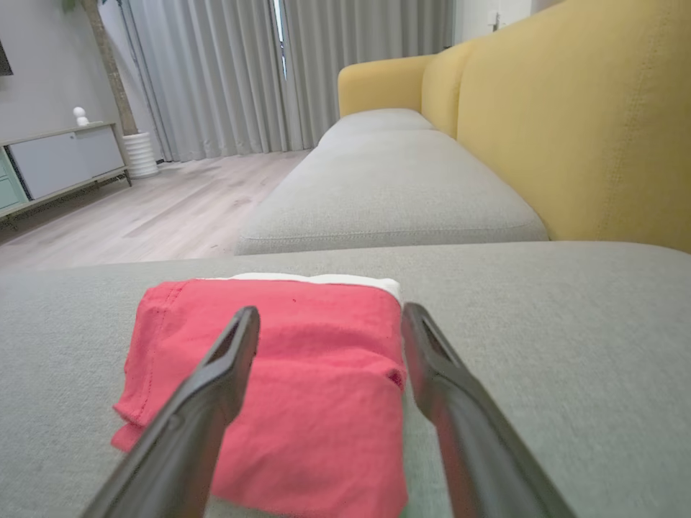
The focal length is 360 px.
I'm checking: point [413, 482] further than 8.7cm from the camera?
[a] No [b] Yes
b
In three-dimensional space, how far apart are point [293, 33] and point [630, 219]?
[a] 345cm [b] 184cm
a
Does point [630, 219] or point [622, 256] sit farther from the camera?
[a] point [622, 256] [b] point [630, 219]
b
